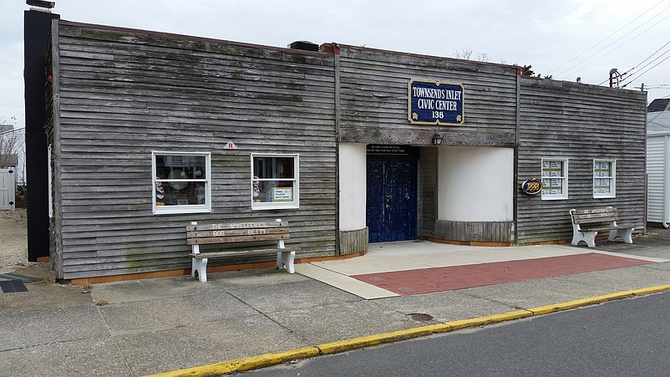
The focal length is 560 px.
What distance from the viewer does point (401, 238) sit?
15.0 meters

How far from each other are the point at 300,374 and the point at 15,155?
38843 millimetres

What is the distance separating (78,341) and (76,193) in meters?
3.73

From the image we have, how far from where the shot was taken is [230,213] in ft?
34.5

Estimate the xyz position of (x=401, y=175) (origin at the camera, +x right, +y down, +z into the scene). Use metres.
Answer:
(1.76, -0.33, 14.87)

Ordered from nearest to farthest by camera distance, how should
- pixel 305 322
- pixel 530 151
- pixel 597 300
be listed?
pixel 305 322 → pixel 597 300 → pixel 530 151

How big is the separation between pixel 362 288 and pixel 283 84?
4.39m

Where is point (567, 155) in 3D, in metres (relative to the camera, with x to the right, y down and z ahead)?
(6.24, -0.87, 15.05)

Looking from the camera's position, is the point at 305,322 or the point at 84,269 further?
the point at 84,269

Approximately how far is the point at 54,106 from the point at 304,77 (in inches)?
180

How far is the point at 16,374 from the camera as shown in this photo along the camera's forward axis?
512 cm

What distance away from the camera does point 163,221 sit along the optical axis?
9828mm

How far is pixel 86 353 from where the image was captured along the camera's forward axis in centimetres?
571

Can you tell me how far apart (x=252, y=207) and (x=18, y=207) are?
59.2 feet

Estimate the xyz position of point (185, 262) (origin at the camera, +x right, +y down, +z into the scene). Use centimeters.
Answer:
(-267, 133, 1004)

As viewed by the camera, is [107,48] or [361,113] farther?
[361,113]

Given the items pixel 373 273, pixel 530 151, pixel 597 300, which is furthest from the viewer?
pixel 530 151

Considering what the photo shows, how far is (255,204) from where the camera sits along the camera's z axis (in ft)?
35.6

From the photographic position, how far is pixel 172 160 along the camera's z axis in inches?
396

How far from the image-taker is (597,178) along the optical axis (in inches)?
625

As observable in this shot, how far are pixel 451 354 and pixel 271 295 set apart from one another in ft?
10.9

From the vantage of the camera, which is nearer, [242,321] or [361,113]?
[242,321]

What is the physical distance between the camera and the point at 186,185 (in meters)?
10.2
